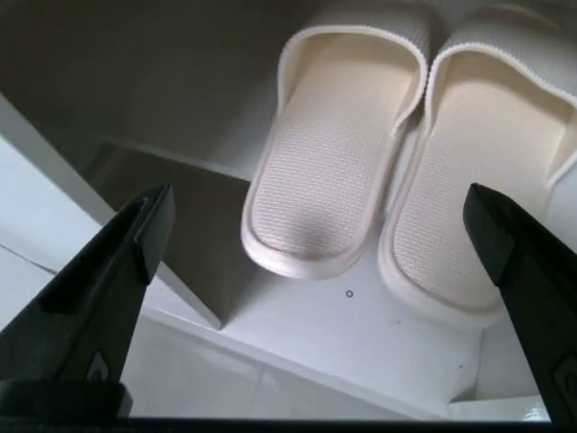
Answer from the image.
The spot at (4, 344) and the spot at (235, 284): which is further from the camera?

The spot at (235, 284).

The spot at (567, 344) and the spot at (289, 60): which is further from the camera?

The spot at (289, 60).

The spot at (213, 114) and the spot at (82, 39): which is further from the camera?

The spot at (82, 39).

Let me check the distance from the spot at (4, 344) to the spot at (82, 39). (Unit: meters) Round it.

0.31 m.

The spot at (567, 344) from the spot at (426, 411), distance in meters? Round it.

0.34 m.

